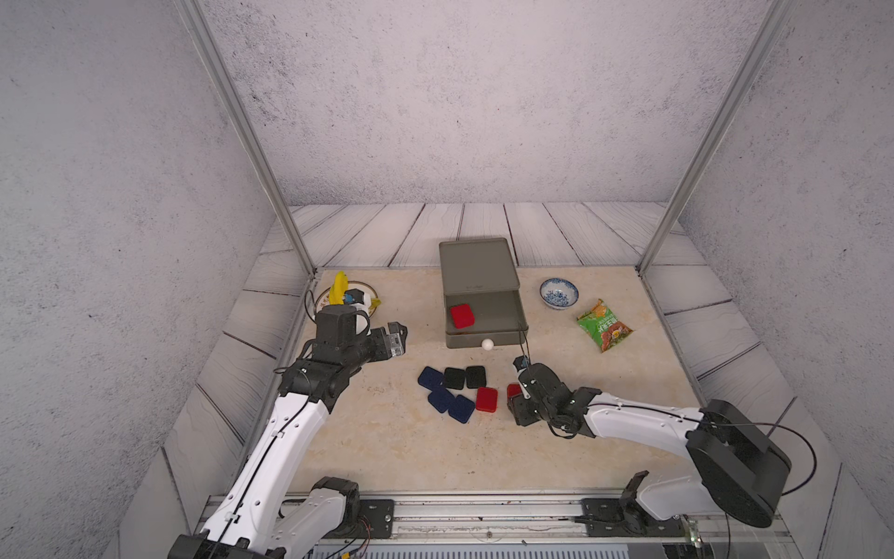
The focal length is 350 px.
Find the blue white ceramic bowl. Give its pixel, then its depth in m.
(559, 294), 1.138 m
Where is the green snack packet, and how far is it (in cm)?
(600, 323), 101.2 cm
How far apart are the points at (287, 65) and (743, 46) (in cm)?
102.3
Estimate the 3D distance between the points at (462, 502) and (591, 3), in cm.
109.2
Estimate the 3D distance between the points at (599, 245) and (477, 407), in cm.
70.2
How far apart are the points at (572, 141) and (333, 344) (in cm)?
79.9
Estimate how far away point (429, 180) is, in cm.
102.7
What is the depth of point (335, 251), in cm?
122.6
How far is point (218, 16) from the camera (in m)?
0.730
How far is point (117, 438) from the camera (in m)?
0.563
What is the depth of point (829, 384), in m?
0.646
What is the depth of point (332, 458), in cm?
84.1
